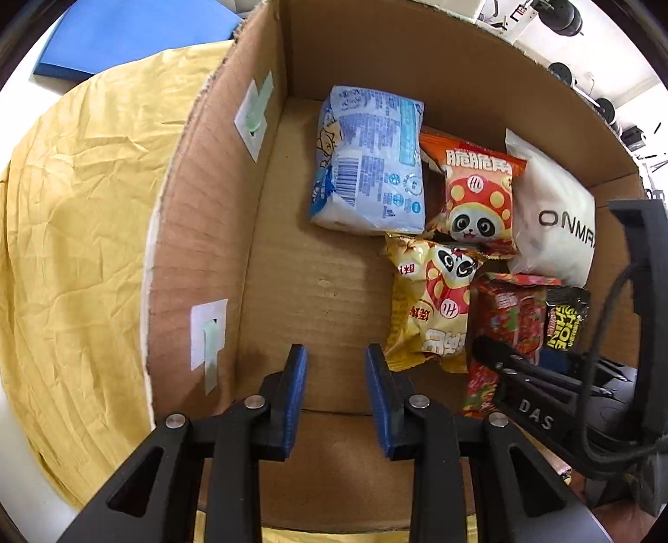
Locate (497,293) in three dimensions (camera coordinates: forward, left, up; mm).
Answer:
(137, -99, -13)

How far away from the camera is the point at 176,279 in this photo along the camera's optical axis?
0.083 m

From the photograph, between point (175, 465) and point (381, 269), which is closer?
point (175, 465)

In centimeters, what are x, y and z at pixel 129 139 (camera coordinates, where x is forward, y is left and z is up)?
(16.8, 19.0, 12.5)

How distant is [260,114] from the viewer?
130mm

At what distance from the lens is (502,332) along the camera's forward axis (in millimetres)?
137

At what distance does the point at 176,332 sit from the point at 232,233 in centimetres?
6.4

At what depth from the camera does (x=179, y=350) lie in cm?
8.7

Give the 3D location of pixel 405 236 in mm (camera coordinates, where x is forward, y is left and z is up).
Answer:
(138, -39, 19)

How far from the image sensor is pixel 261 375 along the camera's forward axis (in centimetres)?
16.6

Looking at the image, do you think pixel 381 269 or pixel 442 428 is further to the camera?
pixel 381 269

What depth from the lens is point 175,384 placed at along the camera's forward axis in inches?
3.23

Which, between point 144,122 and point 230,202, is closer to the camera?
point 230,202

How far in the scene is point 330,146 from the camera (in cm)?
14.4

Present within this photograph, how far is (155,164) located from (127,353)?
0.515ft

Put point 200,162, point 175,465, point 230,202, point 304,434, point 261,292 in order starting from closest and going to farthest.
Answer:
point 175,465 → point 200,162 → point 230,202 → point 304,434 → point 261,292

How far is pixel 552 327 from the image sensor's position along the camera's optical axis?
0.155 metres

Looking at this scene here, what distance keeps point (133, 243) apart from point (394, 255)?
0.638ft

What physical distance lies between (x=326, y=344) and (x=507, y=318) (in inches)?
4.70

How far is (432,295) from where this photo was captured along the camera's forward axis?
0.127 meters

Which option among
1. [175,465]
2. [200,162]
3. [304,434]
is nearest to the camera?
[175,465]

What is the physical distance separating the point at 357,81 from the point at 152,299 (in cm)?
18.0

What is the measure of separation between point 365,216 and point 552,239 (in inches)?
5.26
